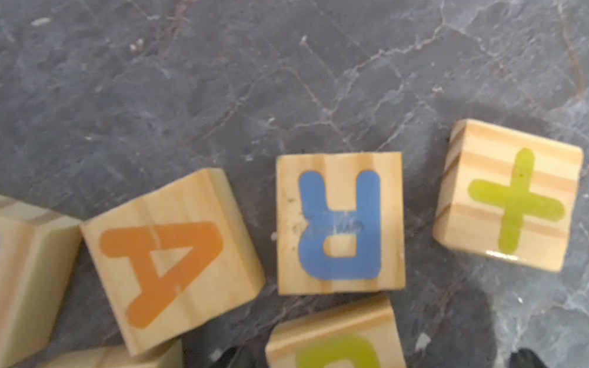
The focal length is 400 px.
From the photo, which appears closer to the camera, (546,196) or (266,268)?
(546,196)

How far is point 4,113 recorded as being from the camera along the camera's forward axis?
4.56 inches

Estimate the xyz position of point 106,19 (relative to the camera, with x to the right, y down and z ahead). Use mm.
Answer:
(-47, -41, 112)

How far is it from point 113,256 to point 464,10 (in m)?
0.104

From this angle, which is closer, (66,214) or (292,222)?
(292,222)

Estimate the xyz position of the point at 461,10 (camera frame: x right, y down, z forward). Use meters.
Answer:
(0.046, -0.045, 0.100)

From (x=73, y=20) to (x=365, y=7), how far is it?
0.249 feet

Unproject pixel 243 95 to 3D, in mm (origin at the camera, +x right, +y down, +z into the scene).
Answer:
(-12, -22, 108)

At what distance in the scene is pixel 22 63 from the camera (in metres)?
0.115

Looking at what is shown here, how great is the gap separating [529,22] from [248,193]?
0.089 meters

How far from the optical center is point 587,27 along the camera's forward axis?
0.095 metres

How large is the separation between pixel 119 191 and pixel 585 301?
0.418 feet

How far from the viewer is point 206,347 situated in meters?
0.111

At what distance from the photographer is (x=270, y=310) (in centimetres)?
10.9

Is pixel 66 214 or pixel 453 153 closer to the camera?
pixel 453 153

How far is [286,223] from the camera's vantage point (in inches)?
3.69

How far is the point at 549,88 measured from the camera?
3.83 inches

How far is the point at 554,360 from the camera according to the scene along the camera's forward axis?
0.326 ft

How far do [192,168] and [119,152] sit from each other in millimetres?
19

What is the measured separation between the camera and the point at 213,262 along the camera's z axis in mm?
95
